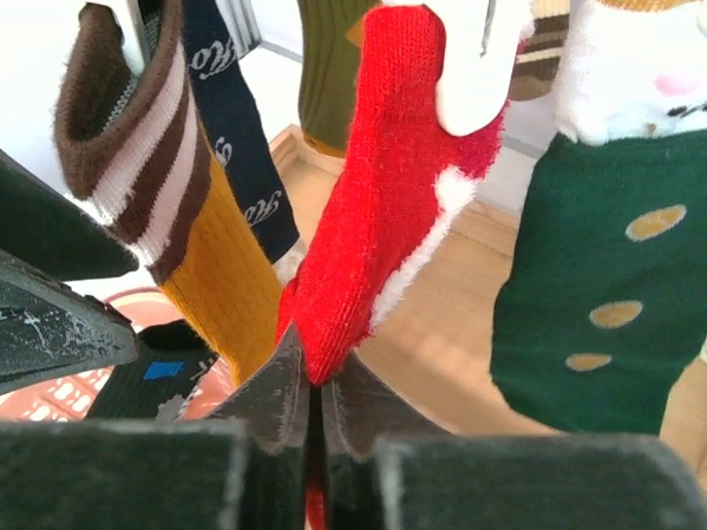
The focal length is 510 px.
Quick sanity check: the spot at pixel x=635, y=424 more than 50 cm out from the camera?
no

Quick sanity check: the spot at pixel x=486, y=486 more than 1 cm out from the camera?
yes

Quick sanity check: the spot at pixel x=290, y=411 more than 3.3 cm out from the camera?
yes

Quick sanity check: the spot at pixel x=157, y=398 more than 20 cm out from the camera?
yes

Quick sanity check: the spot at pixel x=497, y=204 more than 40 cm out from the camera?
yes

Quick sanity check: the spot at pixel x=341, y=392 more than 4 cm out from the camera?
yes

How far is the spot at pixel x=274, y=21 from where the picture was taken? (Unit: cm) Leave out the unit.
82.8

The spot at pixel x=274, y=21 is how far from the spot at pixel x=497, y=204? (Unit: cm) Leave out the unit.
49.6

